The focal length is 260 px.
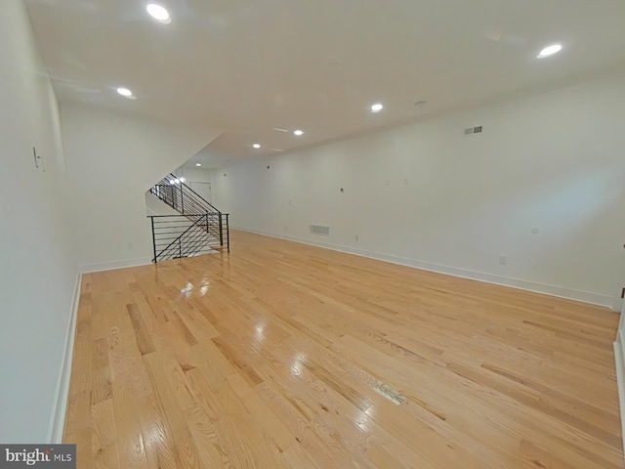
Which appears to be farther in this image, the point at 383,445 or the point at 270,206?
the point at 270,206

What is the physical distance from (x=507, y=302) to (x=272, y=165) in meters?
6.80

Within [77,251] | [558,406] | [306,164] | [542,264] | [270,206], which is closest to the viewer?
[558,406]

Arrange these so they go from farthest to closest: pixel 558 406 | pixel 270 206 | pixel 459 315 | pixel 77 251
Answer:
pixel 270 206 → pixel 77 251 → pixel 459 315 → pixel 558 406

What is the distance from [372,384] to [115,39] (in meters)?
3.56

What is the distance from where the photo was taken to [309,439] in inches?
52.9

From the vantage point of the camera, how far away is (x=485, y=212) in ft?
12.5

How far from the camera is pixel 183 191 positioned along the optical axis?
9.67m

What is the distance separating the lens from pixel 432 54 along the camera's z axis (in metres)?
2.47

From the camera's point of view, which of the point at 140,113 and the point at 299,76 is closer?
the point at 299,76

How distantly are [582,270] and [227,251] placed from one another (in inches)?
238

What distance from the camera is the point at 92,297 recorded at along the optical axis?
3.21 m

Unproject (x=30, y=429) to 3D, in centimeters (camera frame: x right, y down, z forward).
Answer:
(-111, 77, 101)

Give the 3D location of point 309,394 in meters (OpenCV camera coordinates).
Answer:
(-0.02, 1.03, 1.65)

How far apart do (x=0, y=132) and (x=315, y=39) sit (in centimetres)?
220

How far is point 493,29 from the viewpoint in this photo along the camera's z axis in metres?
2.11

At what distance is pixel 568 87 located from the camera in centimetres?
308

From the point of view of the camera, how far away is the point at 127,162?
4.47 metres

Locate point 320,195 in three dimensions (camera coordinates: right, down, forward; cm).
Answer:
(21, -99, 657)

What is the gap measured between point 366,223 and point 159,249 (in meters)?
5.34

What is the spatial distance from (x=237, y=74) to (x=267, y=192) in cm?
556

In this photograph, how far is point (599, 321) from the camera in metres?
2.61

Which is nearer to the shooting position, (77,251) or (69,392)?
(69,392)
